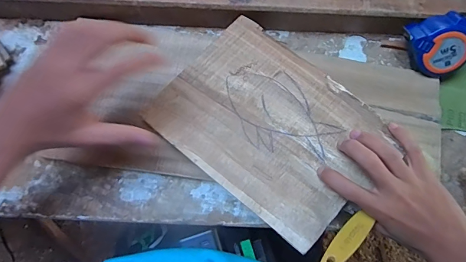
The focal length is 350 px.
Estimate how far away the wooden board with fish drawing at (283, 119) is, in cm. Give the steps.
Endpoints: (206, 49), (371, 187)
True size ≈ 22.1 cm
Apparent size = √((371 − 206)² + (187 − 49)²) = 215 px
Depth = focal length × true size / apparent size = 350 × 22.1 / 215 = 36.0 cm
